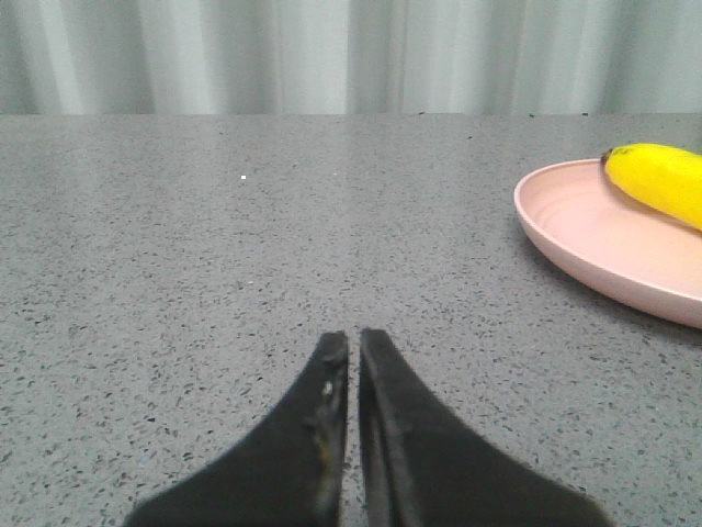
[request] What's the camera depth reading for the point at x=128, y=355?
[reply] 23.5 cm.
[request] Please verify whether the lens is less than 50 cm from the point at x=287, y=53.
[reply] No.
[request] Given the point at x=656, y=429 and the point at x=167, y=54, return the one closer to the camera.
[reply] The point at x=656, y=429.
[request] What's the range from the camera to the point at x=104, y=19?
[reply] 59.1 cm.
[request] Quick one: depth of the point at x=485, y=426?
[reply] 19.9 cm.
